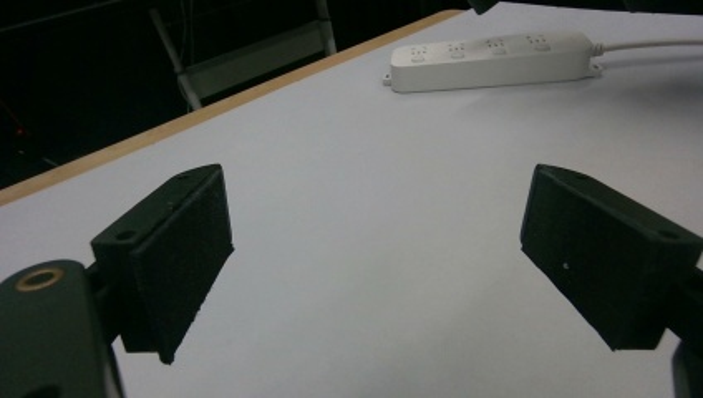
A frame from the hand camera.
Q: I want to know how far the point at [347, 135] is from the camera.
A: 35.7 cm
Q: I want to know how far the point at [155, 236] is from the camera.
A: 6.9 cm
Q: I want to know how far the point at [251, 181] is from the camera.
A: 32.2 cm
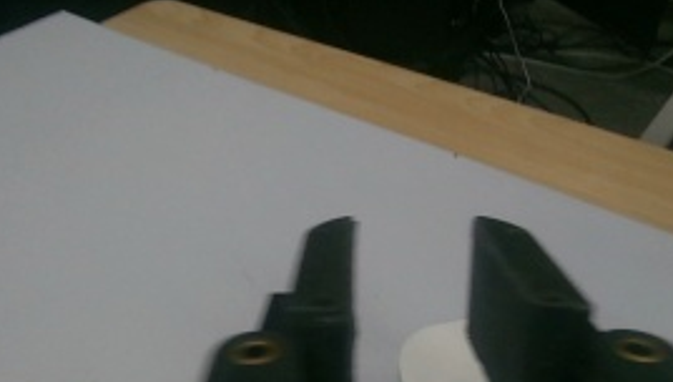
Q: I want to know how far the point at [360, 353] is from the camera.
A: 22.1 cm
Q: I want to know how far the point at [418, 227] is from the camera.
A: 27.3 cm
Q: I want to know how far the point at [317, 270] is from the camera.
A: 8.7 cm
